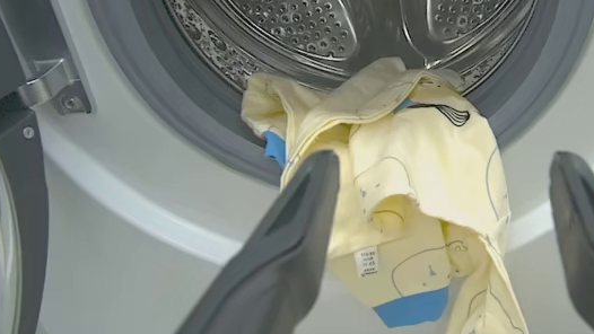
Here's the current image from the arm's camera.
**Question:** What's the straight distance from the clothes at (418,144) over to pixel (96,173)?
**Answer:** About 9.4 inches.

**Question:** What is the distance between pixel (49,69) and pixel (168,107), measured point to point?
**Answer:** About 3.0 inches.

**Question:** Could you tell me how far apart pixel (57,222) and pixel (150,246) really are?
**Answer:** About 2.7 inches.

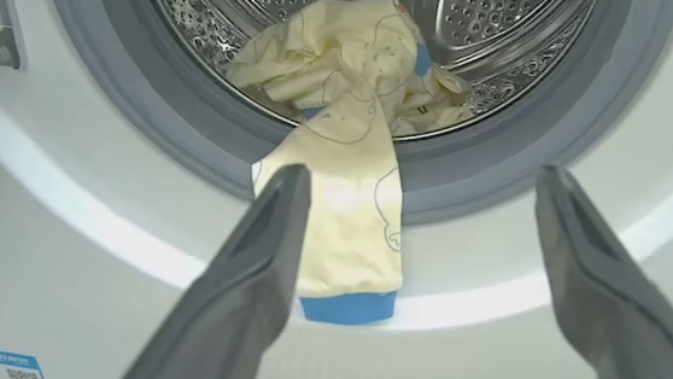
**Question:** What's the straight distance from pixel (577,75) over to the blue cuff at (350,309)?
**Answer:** About 8.8 inches.

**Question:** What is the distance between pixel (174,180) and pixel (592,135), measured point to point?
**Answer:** About 10.4 inches.

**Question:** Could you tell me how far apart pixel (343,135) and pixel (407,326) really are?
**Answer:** About 5.7 inches.

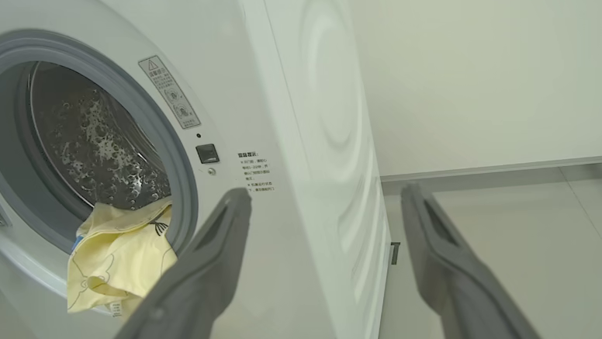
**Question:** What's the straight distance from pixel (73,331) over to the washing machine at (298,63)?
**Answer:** About 23.8 inches.

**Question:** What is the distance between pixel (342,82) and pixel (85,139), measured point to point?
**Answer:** About 16.6 inches.

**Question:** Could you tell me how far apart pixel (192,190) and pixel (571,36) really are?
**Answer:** About 36.5 inches.

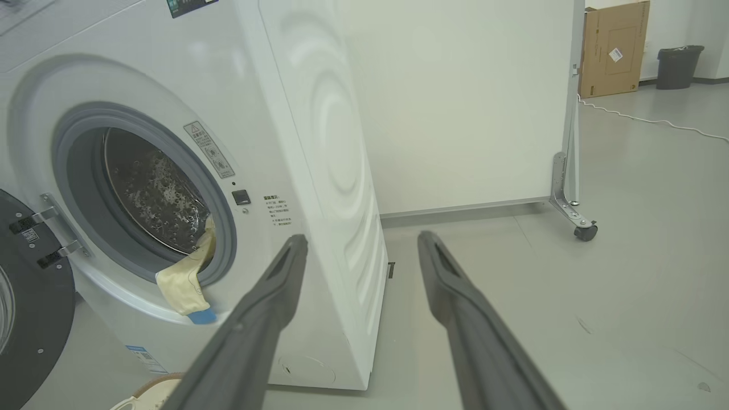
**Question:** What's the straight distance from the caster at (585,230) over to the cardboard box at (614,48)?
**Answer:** About 74.9 inches.

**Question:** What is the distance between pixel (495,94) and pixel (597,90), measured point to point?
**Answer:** About 64.7 inches.

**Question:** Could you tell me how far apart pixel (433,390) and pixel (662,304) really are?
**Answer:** About 23.2 inches.

